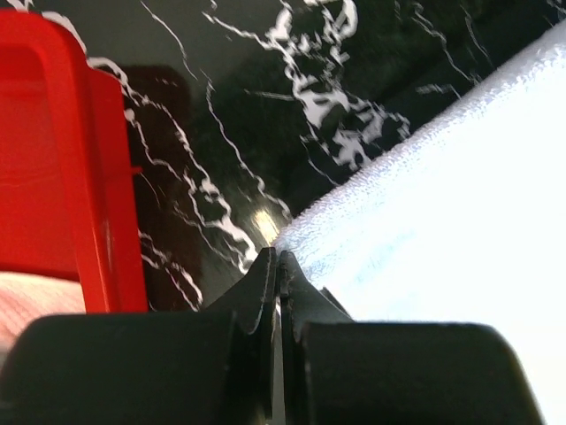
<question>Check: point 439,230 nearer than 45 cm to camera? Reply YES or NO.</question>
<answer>YES</answer>
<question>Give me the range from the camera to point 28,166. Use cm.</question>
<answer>23.8 cm</answer>
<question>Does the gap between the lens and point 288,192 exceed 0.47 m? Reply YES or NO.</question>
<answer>NO</answer>
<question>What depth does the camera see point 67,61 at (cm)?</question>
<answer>14.5 cm</answer>
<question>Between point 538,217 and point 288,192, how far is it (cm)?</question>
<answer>15.5 cm</answer>
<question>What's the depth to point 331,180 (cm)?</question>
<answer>22.9 cm</answer>
